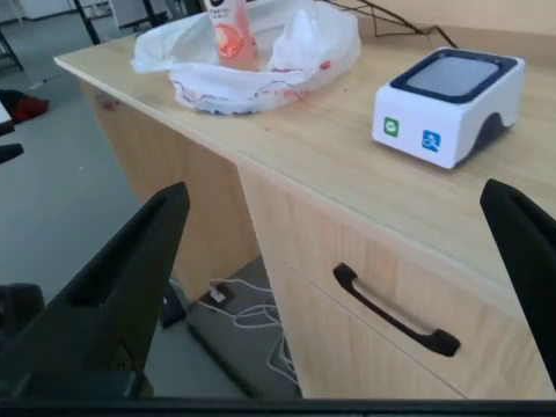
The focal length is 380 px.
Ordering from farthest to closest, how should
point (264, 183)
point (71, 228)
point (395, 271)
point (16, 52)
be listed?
1. point (16, 52)
2. point (71, 228)
3. point (264, 183)
4. point (395, 271)

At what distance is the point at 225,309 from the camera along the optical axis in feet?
4.772

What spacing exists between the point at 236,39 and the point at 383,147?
1.081 ft

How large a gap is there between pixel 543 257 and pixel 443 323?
25.4cm

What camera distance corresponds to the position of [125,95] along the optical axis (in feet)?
2.159

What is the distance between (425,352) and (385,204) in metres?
0.156

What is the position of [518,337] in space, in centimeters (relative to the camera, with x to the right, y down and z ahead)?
(16.8, 9.1, 25.2)

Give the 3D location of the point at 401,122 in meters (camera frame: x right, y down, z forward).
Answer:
(0.117, -0.082, 0.352)

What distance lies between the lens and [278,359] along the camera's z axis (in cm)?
124.3

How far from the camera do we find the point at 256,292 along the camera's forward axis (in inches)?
57.88

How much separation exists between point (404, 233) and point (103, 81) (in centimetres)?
66.8

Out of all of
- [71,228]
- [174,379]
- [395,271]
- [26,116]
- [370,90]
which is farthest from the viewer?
[26,116]

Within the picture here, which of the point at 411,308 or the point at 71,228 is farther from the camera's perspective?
the point at 71,228

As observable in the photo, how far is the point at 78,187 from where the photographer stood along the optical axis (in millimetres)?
2400

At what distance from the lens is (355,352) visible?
49.6 centimetres

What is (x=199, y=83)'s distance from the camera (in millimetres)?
535

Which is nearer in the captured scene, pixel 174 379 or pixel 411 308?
pixel 411 308

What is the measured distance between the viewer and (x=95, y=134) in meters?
2.925

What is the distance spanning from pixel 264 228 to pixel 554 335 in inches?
16.78

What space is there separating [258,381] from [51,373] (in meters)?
1.261

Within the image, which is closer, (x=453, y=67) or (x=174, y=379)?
(x=453, y=67)

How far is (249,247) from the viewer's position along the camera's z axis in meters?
1.583

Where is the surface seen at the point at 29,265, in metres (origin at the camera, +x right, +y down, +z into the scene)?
(-1.191, 0.277, 1.930)
